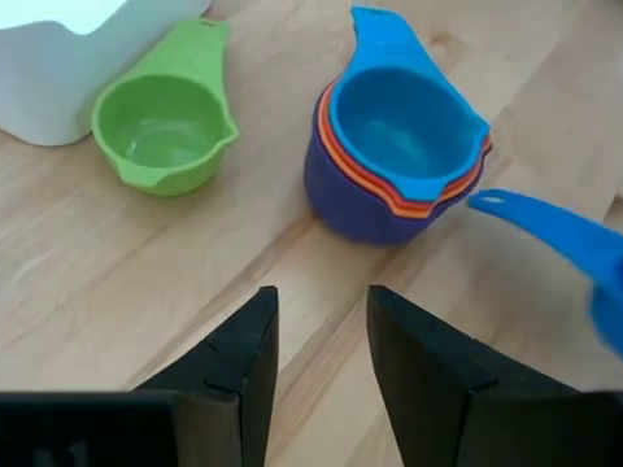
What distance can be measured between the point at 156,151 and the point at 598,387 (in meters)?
0.270

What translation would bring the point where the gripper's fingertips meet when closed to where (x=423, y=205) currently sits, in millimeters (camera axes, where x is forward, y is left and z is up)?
(70, -43, 32)

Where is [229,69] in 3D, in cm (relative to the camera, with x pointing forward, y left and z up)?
(27.5, 5.5, 10.8)

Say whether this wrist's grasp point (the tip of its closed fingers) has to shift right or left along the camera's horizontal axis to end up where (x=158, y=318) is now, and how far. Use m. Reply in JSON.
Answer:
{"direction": "left", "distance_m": 0.075}

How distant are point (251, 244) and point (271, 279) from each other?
0.022 meters

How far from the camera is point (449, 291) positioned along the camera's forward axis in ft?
0.767

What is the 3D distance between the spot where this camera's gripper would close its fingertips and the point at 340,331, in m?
0.104

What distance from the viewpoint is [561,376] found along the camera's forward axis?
0.225m

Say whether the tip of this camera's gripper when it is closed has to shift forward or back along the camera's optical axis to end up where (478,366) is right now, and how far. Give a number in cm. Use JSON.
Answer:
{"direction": "back", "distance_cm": 4.4}

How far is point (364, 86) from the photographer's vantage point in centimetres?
20.9

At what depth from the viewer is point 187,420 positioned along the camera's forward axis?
37 millimetres

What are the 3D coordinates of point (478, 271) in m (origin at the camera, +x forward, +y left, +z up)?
(0.244, -0.094, -0.022)

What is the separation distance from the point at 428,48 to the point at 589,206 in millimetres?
161

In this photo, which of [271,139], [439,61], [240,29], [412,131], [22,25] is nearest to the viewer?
[22,25]

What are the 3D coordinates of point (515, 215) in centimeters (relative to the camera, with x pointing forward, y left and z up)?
(21.2, -10.0, 0.9)

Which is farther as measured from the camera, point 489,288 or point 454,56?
point 454,56

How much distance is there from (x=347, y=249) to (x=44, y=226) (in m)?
0.156

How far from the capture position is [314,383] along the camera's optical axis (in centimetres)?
19.5

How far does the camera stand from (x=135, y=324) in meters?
0.188

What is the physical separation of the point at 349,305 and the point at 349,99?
0.103 meters

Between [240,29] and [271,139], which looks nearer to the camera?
[271,139]

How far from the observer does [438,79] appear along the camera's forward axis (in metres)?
0.210

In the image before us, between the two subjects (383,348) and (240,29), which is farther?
(240,29)

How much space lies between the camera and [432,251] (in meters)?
0.244

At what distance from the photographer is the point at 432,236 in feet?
0.814

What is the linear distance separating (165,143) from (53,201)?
2.61 inches

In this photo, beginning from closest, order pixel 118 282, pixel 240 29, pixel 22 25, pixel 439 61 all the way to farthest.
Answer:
pixel 22 25
pixel 118 282
pixel 240 29
pixel 439 61
